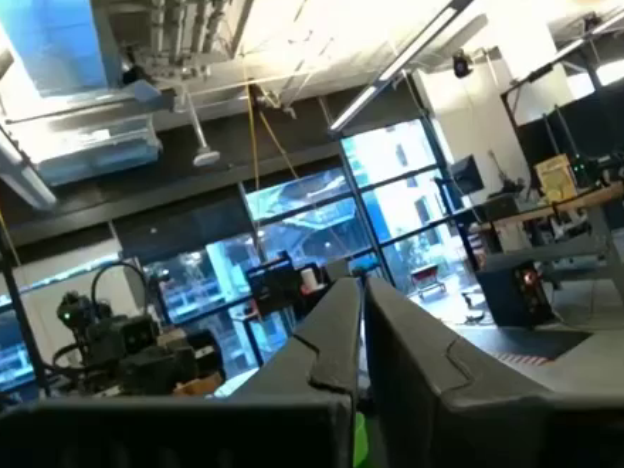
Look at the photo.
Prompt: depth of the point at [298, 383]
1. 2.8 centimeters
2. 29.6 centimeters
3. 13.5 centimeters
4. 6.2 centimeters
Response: 4

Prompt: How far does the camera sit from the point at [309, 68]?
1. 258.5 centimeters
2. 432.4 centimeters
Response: 2

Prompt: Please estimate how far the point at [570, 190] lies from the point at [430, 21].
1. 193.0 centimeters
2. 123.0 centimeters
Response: 1

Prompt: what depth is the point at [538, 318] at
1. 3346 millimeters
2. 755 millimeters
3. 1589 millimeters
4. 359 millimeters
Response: 1

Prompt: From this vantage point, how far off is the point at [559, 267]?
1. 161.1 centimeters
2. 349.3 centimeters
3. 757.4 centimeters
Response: 2

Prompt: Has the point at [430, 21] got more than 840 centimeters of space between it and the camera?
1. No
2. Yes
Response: 1

